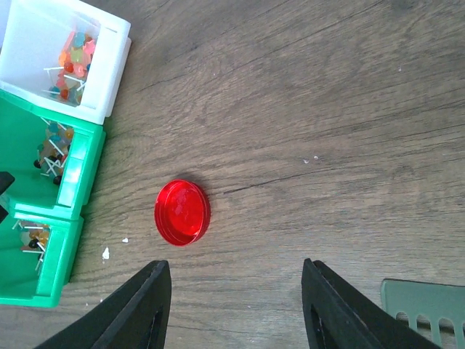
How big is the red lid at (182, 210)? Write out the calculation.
Physical size ≈ 6.4 cm
Edge pixels: (182, 179), (182, 245)
Size in pixels = 245 - 179 = 66 px
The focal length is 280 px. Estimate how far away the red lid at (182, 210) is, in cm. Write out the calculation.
Distance from the camera = focal length × physical size / size in pixels = 280 × 6.4 / 66 = 27.2 cm
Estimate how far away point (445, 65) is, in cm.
17.9
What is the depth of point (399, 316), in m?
0.183
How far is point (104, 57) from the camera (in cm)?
31.7
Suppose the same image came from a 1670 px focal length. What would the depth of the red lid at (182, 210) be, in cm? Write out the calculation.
Distance from the camera = focal length × physical size / size in pixels = 1670 × 6.4 / 66 = 161.9 cm
